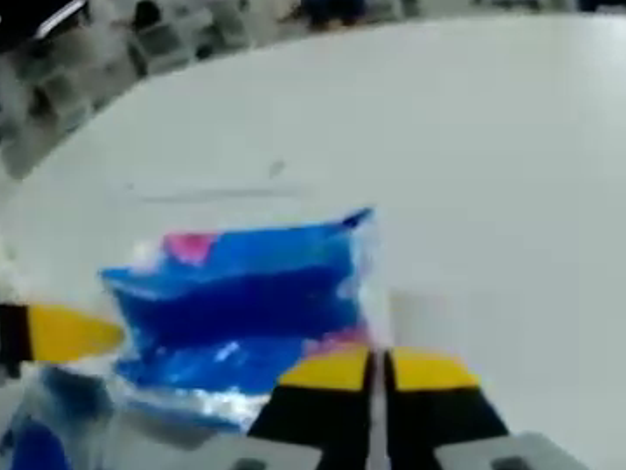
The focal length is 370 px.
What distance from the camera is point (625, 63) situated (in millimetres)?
331

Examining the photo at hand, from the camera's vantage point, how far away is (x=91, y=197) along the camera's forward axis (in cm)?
42.7

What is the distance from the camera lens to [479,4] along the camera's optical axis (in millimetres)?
2168

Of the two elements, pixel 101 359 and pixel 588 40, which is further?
pixel 588 40

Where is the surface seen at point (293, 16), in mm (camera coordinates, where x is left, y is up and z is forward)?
(186, 1493, 2245)

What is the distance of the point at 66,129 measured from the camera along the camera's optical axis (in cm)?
258.8

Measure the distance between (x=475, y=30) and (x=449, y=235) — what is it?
1.769ft

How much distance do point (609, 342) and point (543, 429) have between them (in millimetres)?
57

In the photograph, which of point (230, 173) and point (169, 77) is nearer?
point (230, 173)

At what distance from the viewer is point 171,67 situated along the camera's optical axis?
258.3 cm

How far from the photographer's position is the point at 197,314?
16.3 centimetres

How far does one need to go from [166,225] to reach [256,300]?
0.662 ft

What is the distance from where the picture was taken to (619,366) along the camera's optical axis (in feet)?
0.40

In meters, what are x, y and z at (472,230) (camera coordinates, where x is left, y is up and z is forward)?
(-0.099, 0.001, 0.217)

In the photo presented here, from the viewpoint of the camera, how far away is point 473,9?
2.20m

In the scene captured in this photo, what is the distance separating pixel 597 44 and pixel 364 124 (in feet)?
1.43

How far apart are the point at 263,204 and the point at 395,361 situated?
222 millimetres

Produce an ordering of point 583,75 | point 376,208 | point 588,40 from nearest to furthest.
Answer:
point 376,208, point 583,75, point 588,40

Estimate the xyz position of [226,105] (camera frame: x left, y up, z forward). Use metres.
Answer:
(0.137, 0.194, 0.535)

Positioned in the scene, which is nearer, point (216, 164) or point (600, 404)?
point (600, 404)

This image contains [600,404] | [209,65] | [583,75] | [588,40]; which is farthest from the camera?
[209,65]

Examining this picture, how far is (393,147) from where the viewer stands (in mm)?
314

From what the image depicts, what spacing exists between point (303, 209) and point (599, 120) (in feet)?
0.94
